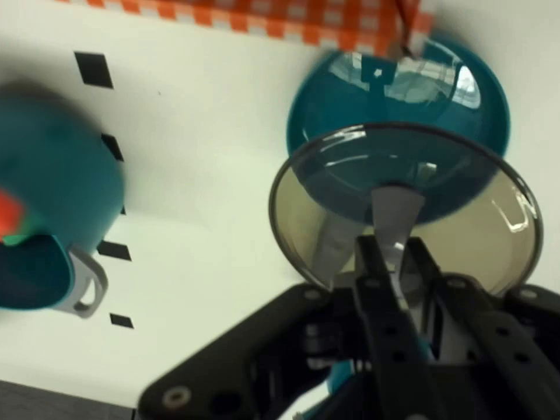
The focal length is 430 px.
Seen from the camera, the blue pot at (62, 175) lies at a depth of 24.3 centimeters.
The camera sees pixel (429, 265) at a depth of 13.8 centimeters.
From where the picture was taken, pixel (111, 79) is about 25.9 centimeters away.
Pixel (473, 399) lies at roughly 8.4 centimeters from the camera.
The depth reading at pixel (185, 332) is 42.1 centimeters.
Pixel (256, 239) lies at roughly 32.4 centimeters from the camera.
